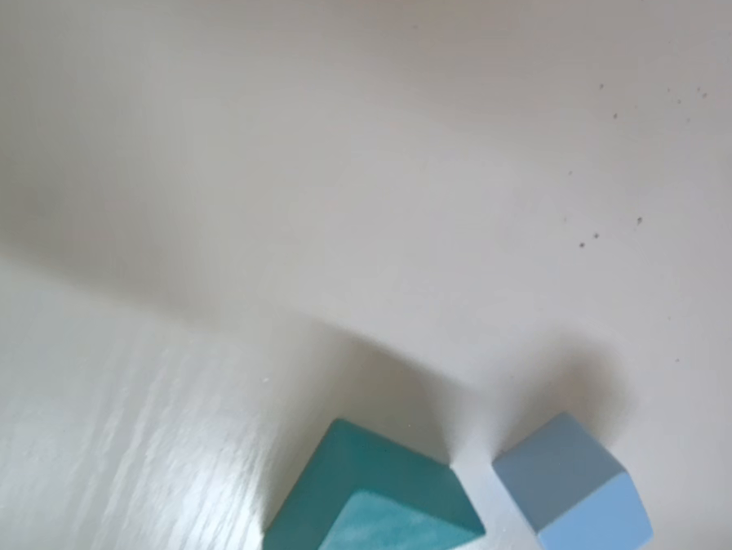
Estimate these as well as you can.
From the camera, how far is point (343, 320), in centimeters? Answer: 13.9 centimeters or so.
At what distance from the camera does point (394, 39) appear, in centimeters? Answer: That's 12.4 centimeters.
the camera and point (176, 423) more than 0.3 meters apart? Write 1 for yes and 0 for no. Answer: 0
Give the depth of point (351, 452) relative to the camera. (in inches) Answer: 5.2 inches from the camera.
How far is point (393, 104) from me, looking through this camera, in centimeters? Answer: About 12.7 centimeters.
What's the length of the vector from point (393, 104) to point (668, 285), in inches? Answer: 3.8 inches or so.
